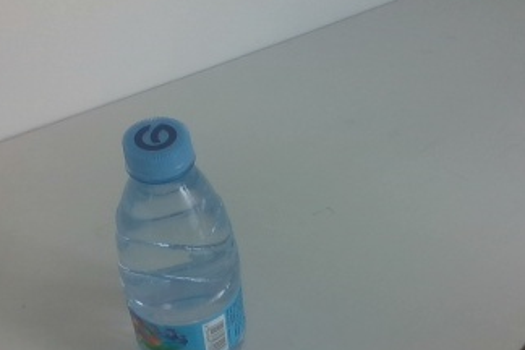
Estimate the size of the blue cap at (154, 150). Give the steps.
Real span ~ 2.9 cm
Endpoints: (126, 155), (191, 144)
Apparent span = sqrt((191 - 126)**2 + (155 - 144)**2) = 66 px
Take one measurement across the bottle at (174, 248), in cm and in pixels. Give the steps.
Real span ~ 5.9 cm
Endpoints: (119, 254), (235, 243)
Apparent span = sqrt((235 - 119)**2 + (254 - 243)**2) = 117 px
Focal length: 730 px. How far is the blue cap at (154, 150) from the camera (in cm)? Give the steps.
Distance = focal length * real span / apparent span = 730 * 2.9 / 66 = 32.1 cm
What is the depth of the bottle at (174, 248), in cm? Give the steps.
Distance = focal length * real span / apparent span = 730 * 5.9 / 117 = 36.8 cm
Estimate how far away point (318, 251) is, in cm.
49.3
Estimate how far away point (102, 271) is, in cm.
49.1
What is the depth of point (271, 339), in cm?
44.6
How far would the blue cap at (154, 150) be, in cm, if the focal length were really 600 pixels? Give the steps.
Distance = focal length * real span / apparent span = 600 * 2.9 / 66 = 26.4 cm
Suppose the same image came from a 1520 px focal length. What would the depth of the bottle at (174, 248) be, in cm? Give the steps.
Distance = focal length * real span / apparent span = 1520 * 5.9 / 117 = 76.6 cm
